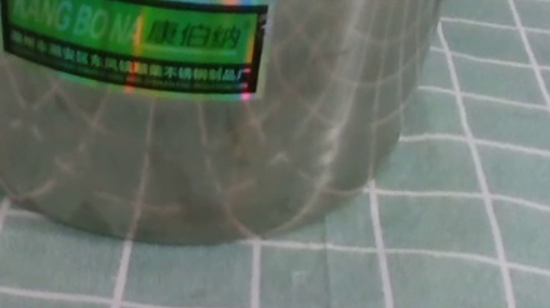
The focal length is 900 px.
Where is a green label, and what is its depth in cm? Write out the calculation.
Position in the image: (154, 40)
Edge pixels: (1, 14), (261, 55)
Apparent size = √((261 - 1)² + (55 - 14)²) = 263 px
Actual size ≈ 8.1 cm
Depth = focal length · actual size / apparent size = 900 · 8.1 / 263 = 27.7 cm
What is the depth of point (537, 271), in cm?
35.7
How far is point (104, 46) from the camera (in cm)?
27.5
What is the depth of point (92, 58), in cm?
27.9
